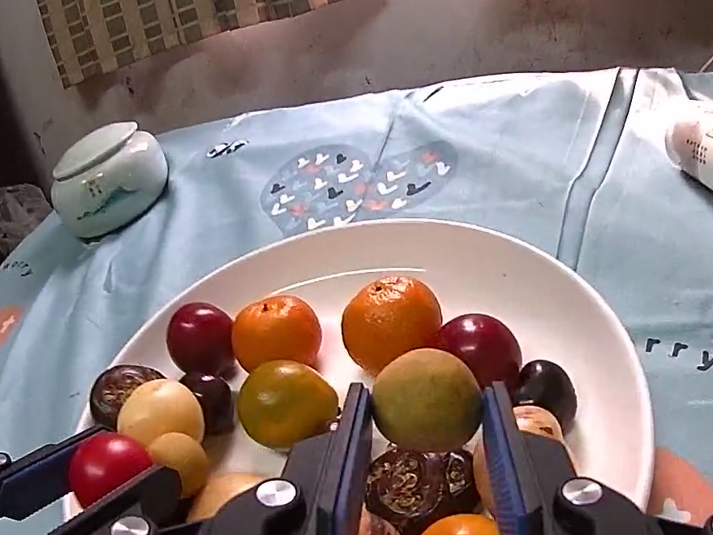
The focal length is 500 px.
<question>Would you say the small olive-green round fruit seen at [426, 395] is wider than 2in?</question>
<answer>no</answer>
<question>How far from the dark wrinkled brown fruit seen at [114, 385] is the small olive-green round fruit seen at [426, 395]? (Unit: inches)</question>
<answer>Roughly 6.9in in a straight line.</answer>
<question>Is it the small olive-green round fruit seen at [426, 395] or the dark wrinkled brown fruit seen at [114, 385] that's closer to the camera?</question>
<answer>That's the small olive-green round fruit.</answer>
